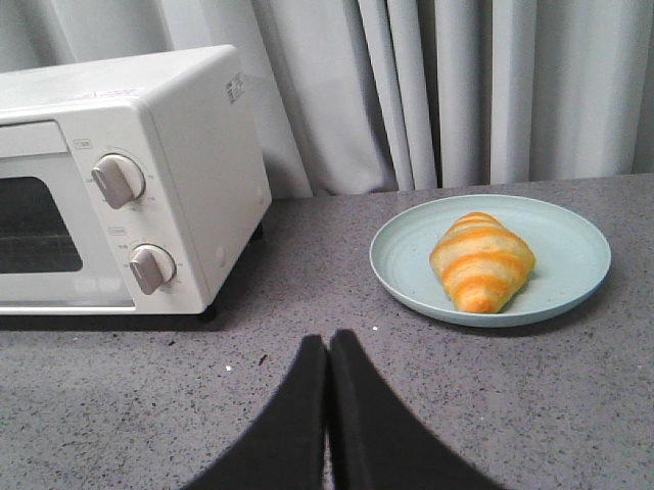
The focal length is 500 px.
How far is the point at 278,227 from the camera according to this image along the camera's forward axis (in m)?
0.597

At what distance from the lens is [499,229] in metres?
0.423

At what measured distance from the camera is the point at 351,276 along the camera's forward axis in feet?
1.592

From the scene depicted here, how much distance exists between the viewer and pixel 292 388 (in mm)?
87

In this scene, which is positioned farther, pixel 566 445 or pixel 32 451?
pixel 32 451

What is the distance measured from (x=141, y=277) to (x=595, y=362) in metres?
0.336

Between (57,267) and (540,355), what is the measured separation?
15.47 inches

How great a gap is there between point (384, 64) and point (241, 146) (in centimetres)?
19.4

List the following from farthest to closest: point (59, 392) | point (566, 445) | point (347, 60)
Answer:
point (347, 60) > point (59, 392) > point (566, 445)

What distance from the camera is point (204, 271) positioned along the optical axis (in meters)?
0.419

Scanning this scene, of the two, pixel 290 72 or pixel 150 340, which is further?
pixel 290 72

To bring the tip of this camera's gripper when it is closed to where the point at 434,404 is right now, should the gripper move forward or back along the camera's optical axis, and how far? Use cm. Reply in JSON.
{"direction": "forward", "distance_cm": 22.0}

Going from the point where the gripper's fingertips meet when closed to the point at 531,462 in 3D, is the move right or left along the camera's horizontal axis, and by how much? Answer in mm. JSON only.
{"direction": "right", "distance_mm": 115}

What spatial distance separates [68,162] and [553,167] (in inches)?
20.57

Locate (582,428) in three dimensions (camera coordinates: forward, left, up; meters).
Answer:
(0.306, -0.152, -0.117)

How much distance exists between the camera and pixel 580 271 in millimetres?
423

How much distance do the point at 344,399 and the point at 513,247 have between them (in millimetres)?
355

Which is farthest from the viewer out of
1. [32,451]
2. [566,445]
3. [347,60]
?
[347,60]

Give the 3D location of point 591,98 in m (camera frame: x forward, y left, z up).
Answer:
(0.562, -0.289, 0.151)

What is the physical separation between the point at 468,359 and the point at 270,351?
0.510ft

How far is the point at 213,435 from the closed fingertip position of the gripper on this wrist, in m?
0.263

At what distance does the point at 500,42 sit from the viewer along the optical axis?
21.05 inches

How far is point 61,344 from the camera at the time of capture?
17.99 inches

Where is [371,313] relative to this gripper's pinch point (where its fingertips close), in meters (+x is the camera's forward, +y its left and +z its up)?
(0.312, -0.034, -0.037)

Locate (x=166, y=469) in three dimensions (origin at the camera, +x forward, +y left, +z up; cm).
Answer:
(32.6, 10.7, -15.2)

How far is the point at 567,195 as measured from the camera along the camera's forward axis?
1.843 feet
